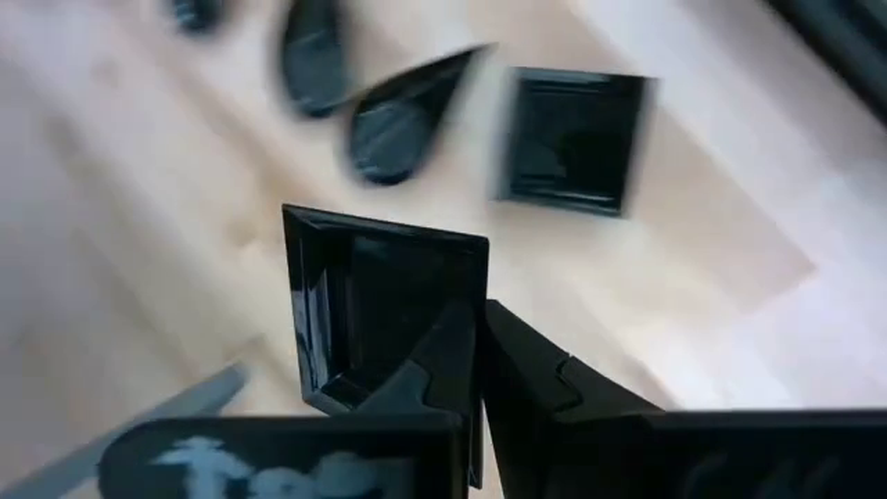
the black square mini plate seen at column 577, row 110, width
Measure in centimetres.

5.5 centimetres

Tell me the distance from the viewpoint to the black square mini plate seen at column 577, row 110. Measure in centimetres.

20.6 centimetres

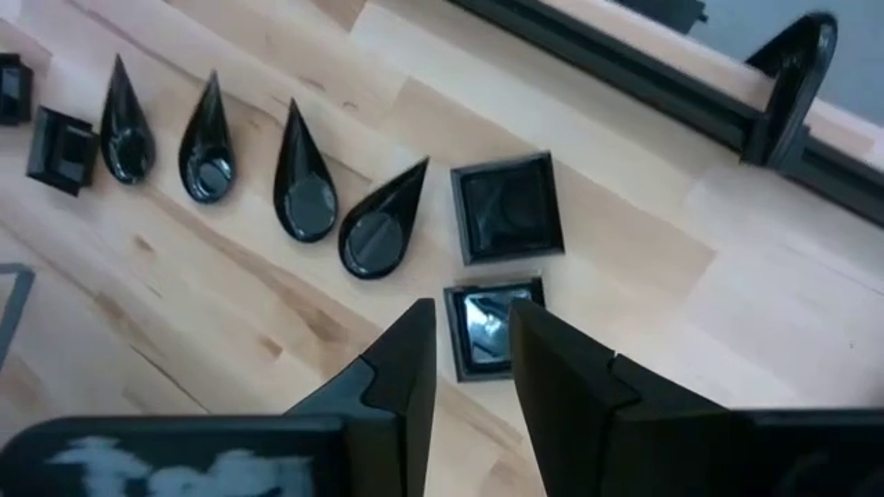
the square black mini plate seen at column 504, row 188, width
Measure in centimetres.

6.2 centimetres

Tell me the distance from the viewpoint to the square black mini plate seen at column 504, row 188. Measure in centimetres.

27.8 centimetres

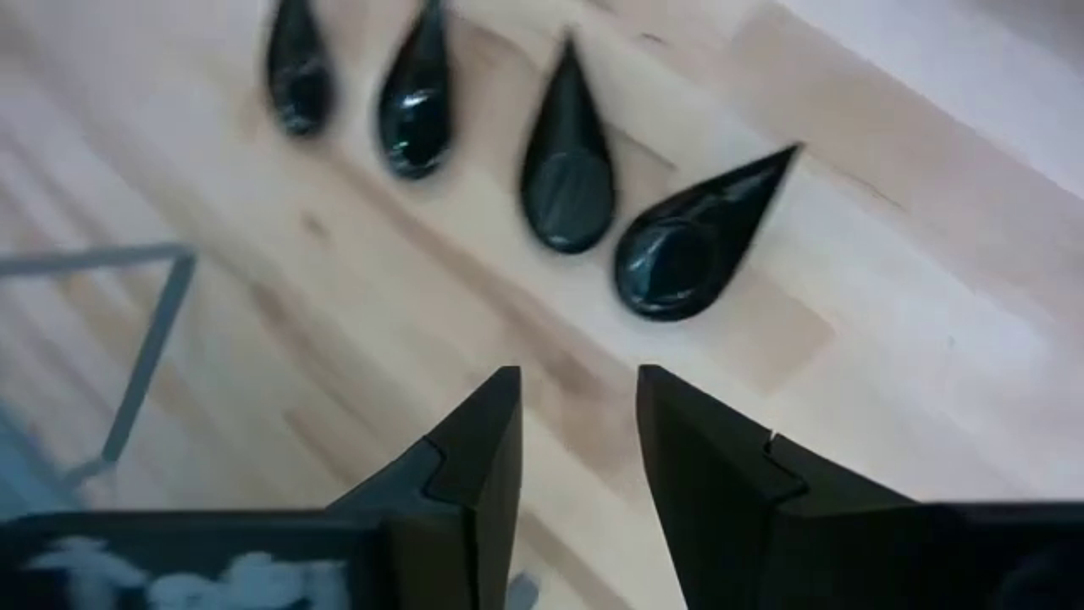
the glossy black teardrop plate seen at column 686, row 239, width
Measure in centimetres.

3.8 centimetres

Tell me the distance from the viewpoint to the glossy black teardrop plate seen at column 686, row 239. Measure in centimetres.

23.4 centimetres

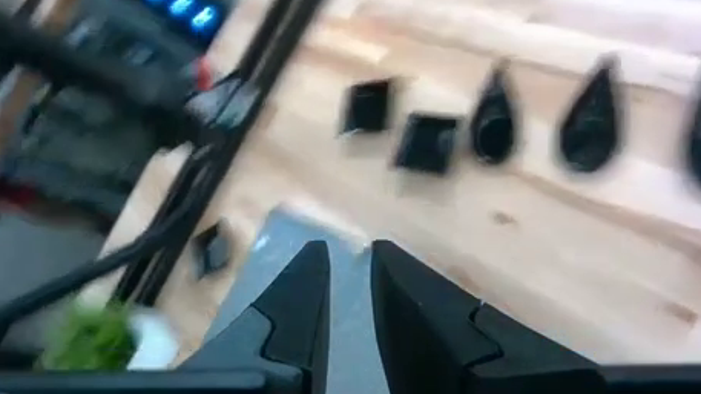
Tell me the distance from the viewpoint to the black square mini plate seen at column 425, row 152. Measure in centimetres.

49.4 centimetres

